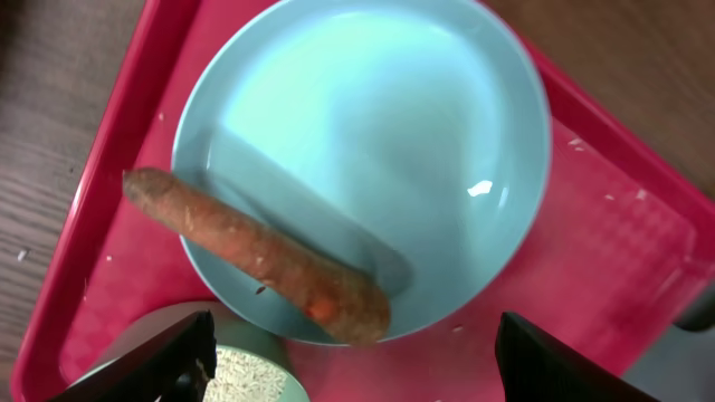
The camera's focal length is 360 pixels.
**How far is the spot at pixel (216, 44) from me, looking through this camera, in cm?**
Looks like 15.1 cm.

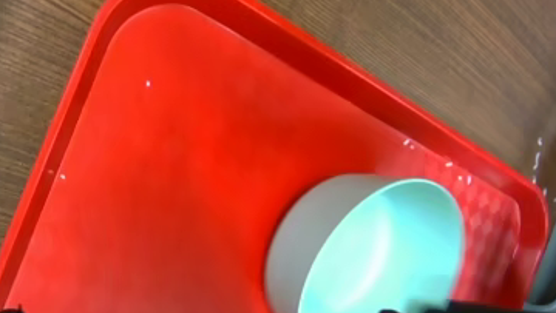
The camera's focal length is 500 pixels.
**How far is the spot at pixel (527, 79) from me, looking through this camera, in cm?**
Looks like 41.5 cm.

